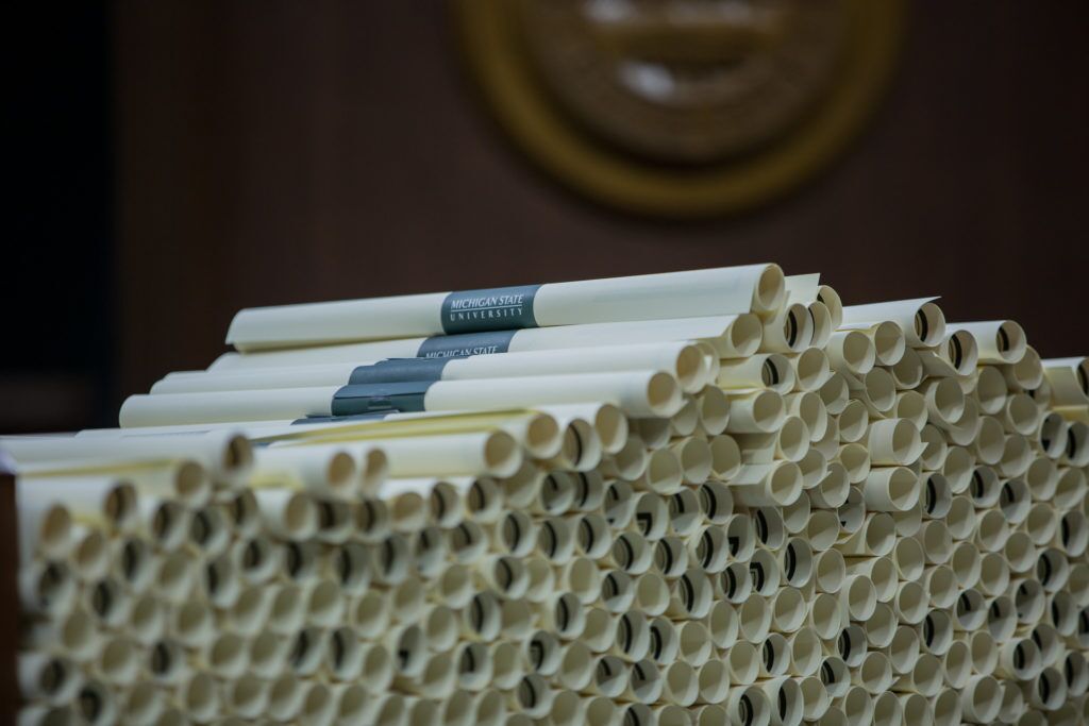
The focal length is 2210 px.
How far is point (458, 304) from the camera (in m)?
0.970
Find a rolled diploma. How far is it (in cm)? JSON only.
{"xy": [411, 398], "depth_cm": 88.9}
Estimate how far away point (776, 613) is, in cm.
89.4
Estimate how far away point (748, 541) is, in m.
0.882
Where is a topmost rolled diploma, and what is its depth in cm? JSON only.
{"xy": [514, 308], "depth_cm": 94.8}
